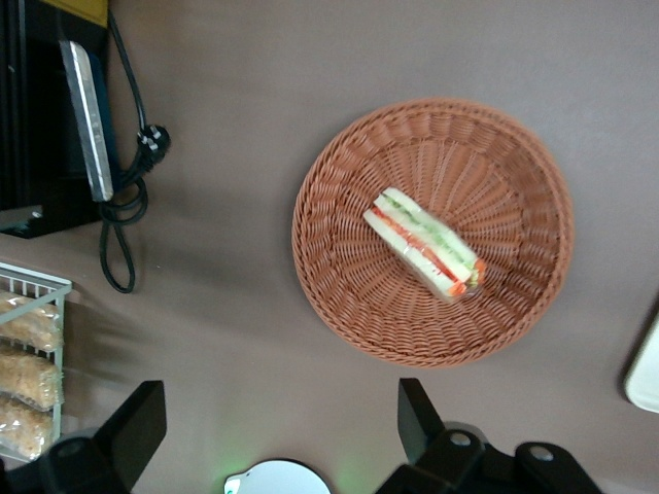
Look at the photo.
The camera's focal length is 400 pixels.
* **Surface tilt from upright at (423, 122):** 35 degrees
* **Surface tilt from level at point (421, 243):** 51 degrees
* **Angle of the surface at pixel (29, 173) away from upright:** 3 degrees
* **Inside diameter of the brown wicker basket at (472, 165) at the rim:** 27 cm
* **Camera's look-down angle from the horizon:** 73 degrees
